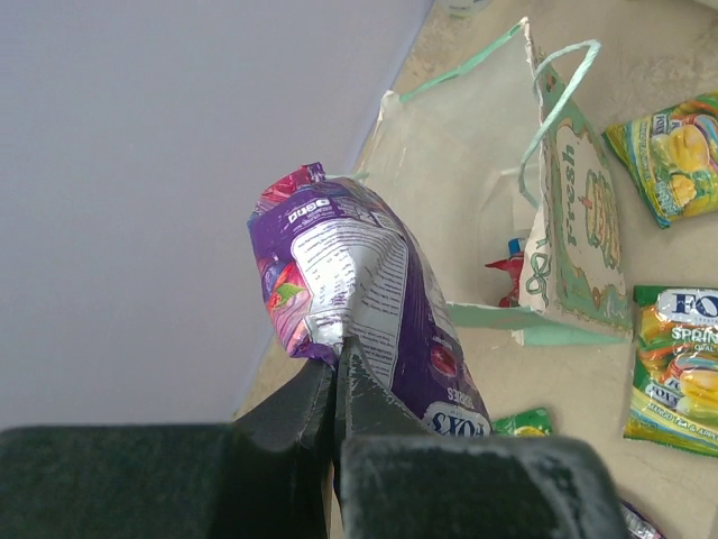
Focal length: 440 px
**Question:** How much distance separates the camera from point (232,253)?
**Answer:** Roughly 24.4 inches

**Question:** Find how much deeper point (81,200) is than point (386,281) in this image.
**Answer:** Roughly 12.3 inches

**Question:** Given point (456,477) and point (522,199), return the one farther from the camera.
**Answer:** Point (522,199)

**Question:** In terms of depth, which comes first from the camera: point (650,100) or point (339,396)?
**Answer:** Point (339,396)

